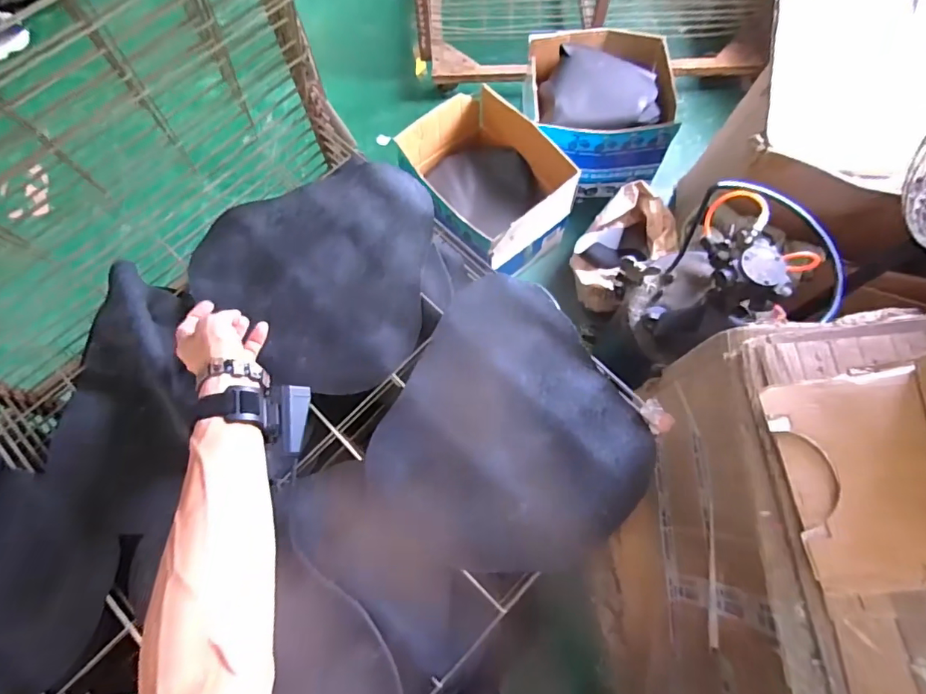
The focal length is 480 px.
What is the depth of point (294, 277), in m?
0.650
